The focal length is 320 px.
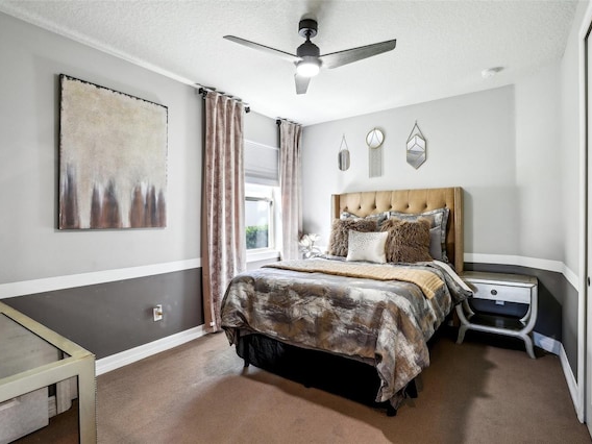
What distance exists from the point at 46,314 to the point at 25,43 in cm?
194

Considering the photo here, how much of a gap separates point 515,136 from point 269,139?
115 inches

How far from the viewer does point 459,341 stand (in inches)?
122

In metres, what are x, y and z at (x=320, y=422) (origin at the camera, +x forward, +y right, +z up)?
(1.95, 0.15, -1.23)

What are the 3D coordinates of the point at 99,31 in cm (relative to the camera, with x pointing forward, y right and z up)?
(246, -148, 144)

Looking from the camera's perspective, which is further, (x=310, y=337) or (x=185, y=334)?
(x=185, y=334)

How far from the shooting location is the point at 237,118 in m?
3.78

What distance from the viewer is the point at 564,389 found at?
222 centimetres

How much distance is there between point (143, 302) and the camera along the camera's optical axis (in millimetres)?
2985

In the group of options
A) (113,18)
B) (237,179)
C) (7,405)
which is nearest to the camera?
(7,405)

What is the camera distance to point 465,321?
10.1ft

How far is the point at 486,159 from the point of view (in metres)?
3.42

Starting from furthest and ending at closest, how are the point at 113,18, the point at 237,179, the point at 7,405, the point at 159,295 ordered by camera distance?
1. the point at 237,179
2. the point at 159,295
3. the point at 113,18
4. the point at 7,405

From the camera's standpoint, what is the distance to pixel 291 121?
4684 mm

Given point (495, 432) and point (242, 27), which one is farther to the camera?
point (242, 27)

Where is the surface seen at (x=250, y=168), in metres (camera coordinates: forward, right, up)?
(4.15, -0.58, 0.70)

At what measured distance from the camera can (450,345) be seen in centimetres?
305

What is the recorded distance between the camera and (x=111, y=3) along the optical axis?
2142 mm

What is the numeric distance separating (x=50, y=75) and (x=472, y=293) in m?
3.95

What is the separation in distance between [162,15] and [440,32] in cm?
203

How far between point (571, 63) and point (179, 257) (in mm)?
3726

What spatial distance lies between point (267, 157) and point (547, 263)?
3383 millimetres

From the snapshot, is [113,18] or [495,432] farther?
[113,18]
